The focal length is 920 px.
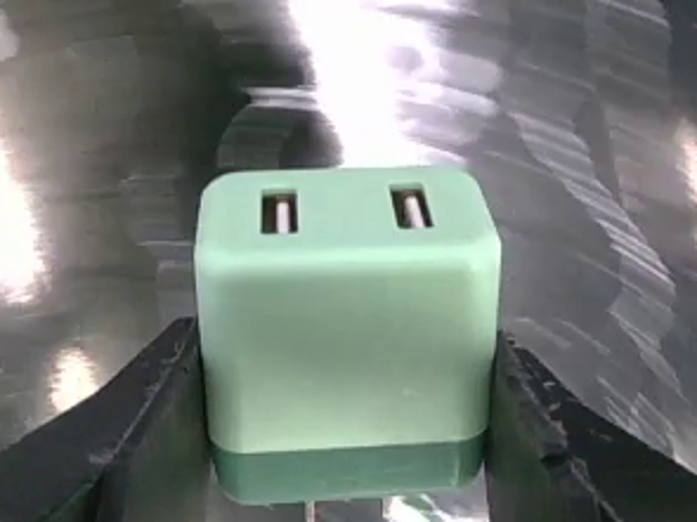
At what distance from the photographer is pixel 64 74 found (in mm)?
203

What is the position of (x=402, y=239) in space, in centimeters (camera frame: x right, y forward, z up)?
(0.7, 11.9, 0.3)

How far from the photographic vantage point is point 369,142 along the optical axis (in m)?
0.219

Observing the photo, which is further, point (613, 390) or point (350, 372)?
point (613, 390)

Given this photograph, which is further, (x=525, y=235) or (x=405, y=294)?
(x=525, y=235)

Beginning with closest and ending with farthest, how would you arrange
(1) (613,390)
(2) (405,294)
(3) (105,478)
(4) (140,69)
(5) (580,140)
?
(3) (105,478)
(2) (405,294)
(4) (140,69)
(5) (580,140)
(1) (613,390)

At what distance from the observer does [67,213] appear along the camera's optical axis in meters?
0.212

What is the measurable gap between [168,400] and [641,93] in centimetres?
16.2

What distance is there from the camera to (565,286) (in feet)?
0.790

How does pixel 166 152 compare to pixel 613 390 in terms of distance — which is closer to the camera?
pixel 166 152

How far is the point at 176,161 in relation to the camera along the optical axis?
0.213 metres

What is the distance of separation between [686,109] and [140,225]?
0.138m

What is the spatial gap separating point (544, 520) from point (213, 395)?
49mm

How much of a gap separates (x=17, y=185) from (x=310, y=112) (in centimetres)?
6.8

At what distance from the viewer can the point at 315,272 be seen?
0.117 m

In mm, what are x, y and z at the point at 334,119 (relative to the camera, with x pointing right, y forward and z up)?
(-3, 216, 33)

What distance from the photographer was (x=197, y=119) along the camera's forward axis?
0.691ft

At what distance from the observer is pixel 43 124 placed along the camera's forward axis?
0.205m

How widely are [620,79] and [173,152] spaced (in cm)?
11.0

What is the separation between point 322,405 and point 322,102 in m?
0.105

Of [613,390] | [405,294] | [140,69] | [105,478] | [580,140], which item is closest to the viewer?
[105,478]

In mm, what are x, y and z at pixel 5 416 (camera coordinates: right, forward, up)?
(-83, 225, -38)

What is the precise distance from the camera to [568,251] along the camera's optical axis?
0.238 m
